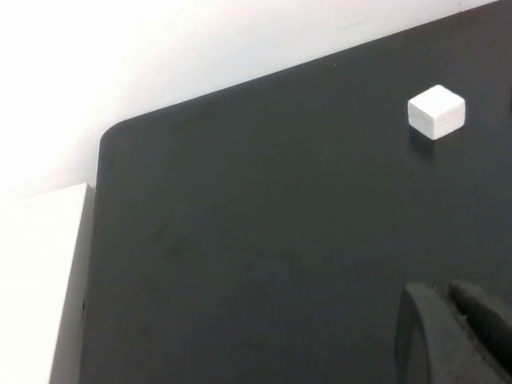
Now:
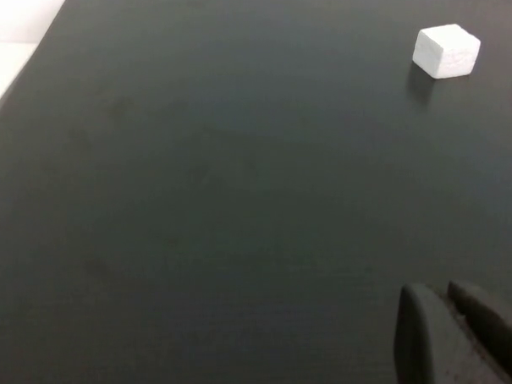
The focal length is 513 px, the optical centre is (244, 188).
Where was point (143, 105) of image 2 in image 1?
[198, 243]
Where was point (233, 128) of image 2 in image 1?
[277, 246]
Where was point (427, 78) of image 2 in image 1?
[427, 139]
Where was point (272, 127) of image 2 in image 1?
[308, 236]
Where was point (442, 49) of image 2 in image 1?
[432, 118]
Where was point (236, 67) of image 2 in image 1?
[262, 177]
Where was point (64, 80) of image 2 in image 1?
[129, 236]
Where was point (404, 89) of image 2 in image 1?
[409, 161]
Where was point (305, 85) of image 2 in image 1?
[324, 181]
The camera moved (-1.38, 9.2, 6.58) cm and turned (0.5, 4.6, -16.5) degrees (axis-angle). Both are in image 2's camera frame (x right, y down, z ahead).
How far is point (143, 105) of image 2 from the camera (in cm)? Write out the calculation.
Match in image 1: (198, 243)
Lens distortion: small
Corrected for the turn = (198, 243) rotated by (-0.5, -4.6, 16.5) degrees = (142, 227)
Parallax in y = 227 − 105 = 122 px
Pixels from centre = 227 − 188 = 39 px
Depth = (focal length × move down − pixels from centre × move ahead) ÷ parallax = (513 × 9.2 − 39 × 6.58) ÷ 122 = (4719.6 − 256.62) ÷ 122 = 4462.98 ÷ 122 = 36.6 cm
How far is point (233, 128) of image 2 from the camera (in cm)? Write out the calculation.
Match in image 1: (277, 246)
Lens distortion: small
Corrected for the turn = (277, 246) rotated by (-0.5, -4.6, 16.5) degrees = (218, 252)
Parallax in y = 252 − 128 = 124 px
Pixels from centre = 252 − 188 = 64 px
Depth = (focal length × move down − pixels from centre × move ahead) ÷ parallax = (513 × 9.2 − 64 × 6.58) ÷ 124 = (4719.6 − 421.12) ÷ 124 = 4298.48 ÷ 124 = 34.7 cm
